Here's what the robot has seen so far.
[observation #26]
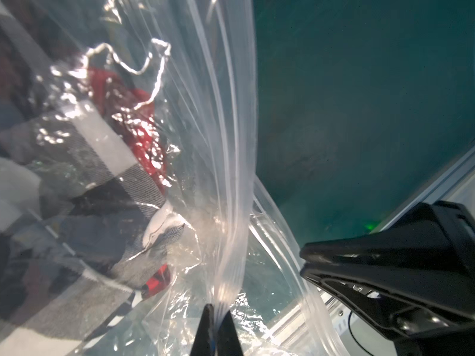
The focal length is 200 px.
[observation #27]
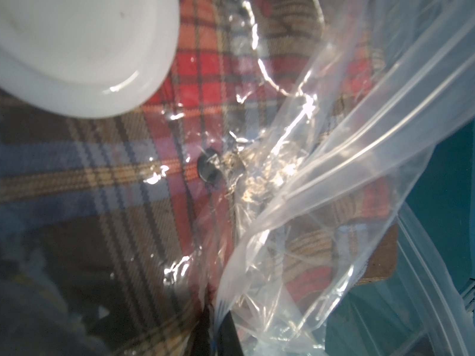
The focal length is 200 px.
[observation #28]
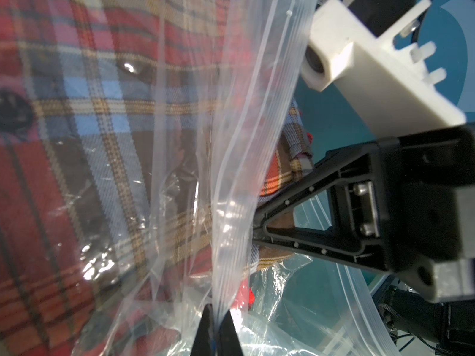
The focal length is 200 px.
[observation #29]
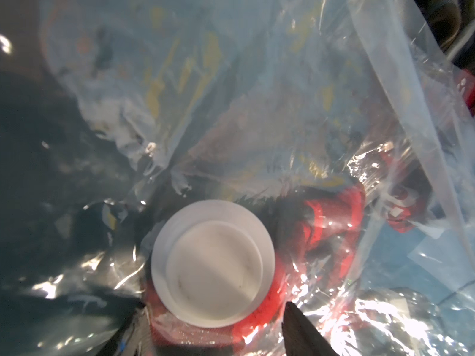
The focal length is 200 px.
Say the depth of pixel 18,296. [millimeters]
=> 63 millimeters
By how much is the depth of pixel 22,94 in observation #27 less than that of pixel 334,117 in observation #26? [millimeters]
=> 214 millimeters
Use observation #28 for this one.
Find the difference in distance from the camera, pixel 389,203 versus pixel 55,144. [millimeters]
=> 37 millimeters
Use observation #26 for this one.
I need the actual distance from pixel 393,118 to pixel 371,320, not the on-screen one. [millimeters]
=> 269 millimeters
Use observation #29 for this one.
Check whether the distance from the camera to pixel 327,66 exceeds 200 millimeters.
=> No
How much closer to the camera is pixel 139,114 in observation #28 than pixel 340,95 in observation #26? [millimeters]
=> 163 millimeters
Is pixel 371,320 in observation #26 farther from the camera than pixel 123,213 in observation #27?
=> Yes
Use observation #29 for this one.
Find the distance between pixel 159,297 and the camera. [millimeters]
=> 79 millimeters
